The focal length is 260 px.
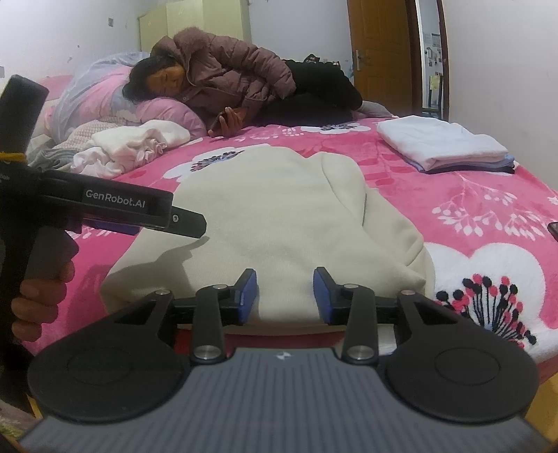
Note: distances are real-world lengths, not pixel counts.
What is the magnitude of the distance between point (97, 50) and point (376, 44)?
96.43 inches

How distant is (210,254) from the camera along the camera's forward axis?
16.2 cm

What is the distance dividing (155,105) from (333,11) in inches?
90.03

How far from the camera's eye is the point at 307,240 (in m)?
0.18

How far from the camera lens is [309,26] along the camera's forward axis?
213.2 cm

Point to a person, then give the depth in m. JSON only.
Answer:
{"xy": [226, 77], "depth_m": 0.881}

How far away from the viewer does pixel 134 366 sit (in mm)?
46

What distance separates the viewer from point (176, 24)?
70.73 inches

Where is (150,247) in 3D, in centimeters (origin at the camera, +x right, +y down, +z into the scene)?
(-9.4, 2.3, 16.5)

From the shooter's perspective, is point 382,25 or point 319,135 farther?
point 382,25

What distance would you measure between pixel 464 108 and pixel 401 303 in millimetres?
2030

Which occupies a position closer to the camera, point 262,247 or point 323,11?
point 262,247

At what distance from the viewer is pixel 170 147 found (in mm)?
801

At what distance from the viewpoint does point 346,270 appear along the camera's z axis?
0.14 meters

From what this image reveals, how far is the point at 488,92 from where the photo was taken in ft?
3.62

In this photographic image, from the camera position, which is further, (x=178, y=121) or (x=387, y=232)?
(x=178, y=121)

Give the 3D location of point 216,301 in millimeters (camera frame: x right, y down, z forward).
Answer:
(-22, 28, 81)

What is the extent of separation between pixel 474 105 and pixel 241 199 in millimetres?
1864
